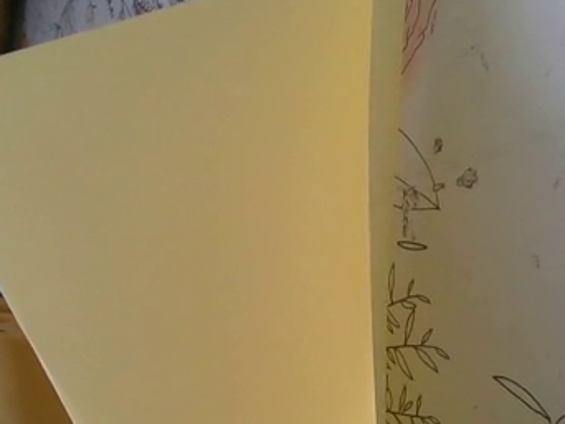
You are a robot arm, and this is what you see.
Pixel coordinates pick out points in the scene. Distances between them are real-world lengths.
distance from the point at (x=466, y=254) to the point at (x=22, y=240) is roughly 3.1 inches
Looking through the camera, the point at (x=253, y=162) is about 4.7 inches away.
The actual distance between the point at (x=275, y=56) and the point at (x=38, y=363) is close to 2.7 inches.
Seen from the camera, the point at (x=313, y=99) lies at a depth of 4.7 inches.
